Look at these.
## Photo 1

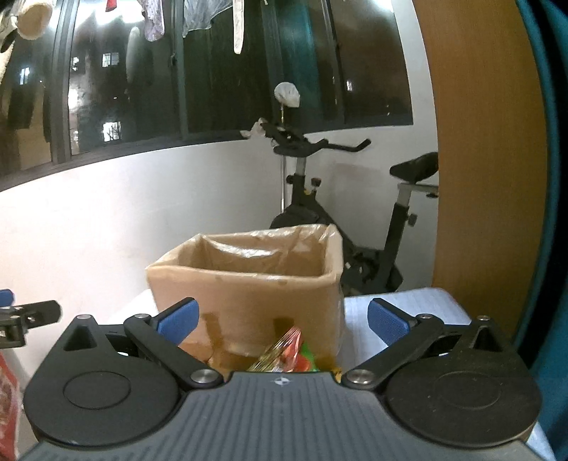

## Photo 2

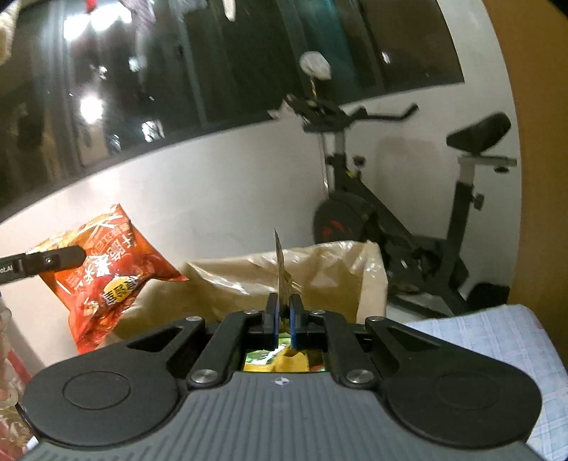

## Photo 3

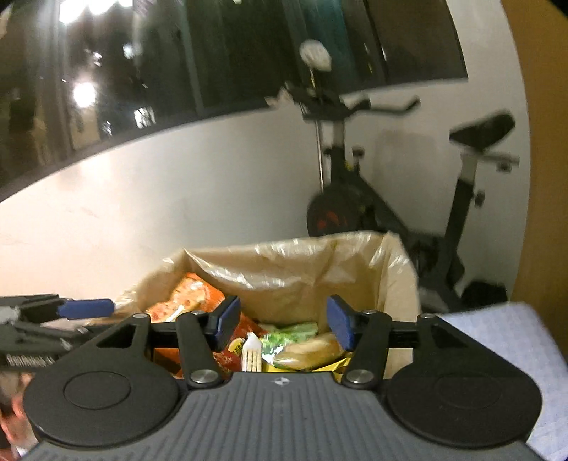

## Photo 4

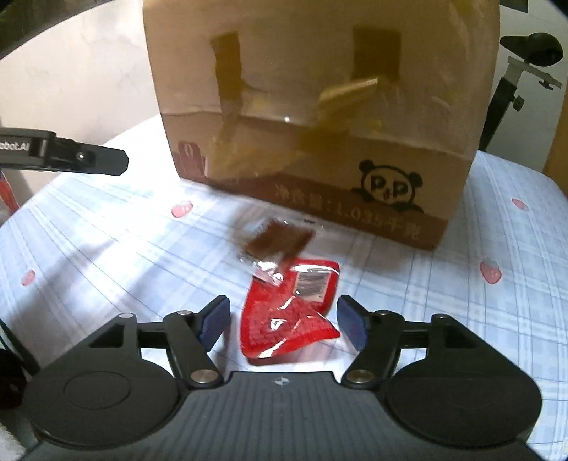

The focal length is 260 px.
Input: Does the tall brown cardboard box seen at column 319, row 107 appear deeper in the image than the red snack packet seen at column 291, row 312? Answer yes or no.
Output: yes
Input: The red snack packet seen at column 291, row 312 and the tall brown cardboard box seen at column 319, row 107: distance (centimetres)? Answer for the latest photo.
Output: about 12.8 centimeters
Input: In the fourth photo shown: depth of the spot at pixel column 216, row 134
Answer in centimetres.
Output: about 22.2 centimeters
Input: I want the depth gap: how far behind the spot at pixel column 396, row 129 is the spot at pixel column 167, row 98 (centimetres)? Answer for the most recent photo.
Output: about 7.6 centimeters
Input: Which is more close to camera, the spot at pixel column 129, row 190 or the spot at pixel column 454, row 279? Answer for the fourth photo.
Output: the spot at pixel column 454, row 279
